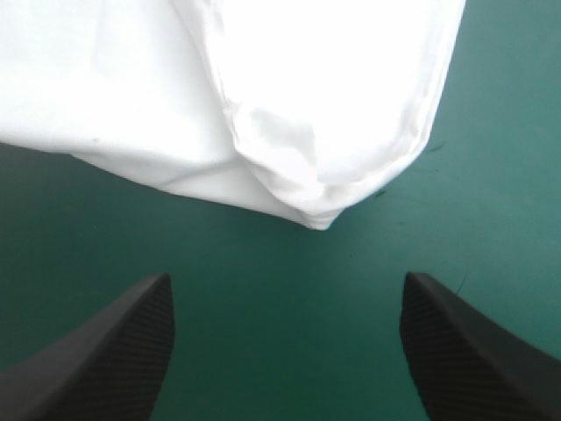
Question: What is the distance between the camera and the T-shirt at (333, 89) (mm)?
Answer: 196

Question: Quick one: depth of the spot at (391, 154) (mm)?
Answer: 199

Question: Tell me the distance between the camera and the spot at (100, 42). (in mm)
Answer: 192

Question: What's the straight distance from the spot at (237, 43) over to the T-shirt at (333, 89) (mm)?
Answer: 47

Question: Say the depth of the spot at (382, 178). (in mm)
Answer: 196

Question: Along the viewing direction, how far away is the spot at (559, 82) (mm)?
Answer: 199

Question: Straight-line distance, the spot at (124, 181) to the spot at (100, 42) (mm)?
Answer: 63

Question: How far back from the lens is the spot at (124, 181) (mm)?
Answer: 207

